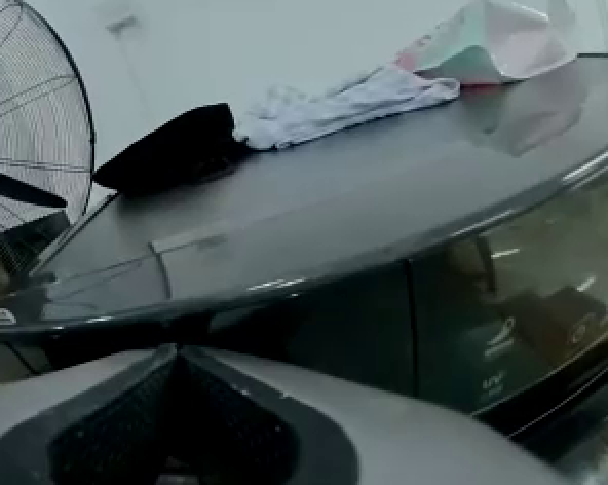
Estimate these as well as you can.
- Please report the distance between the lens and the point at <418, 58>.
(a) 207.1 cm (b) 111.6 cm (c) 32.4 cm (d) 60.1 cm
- (c) 32.4 cm
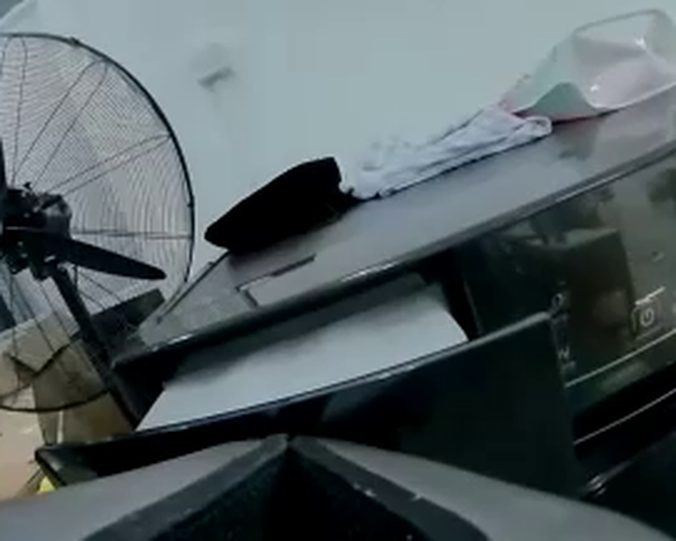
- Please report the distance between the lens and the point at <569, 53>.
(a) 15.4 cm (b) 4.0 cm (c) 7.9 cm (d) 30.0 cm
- (d) 30.0 cm
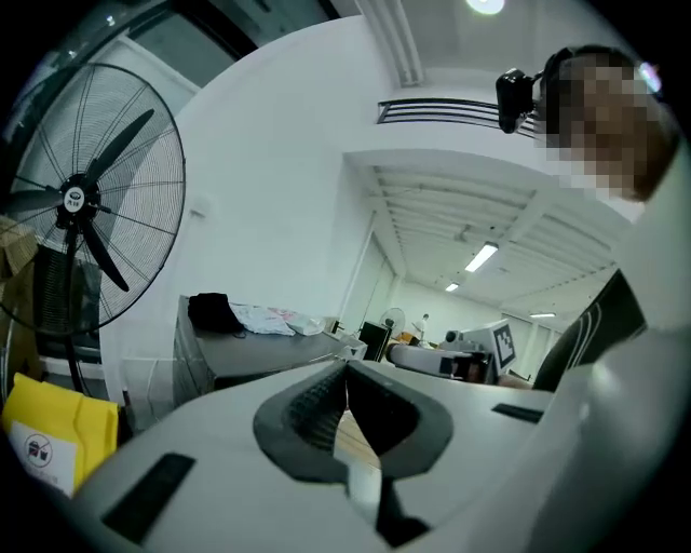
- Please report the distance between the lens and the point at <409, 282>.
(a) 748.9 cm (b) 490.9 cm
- (b) 490.9 cm
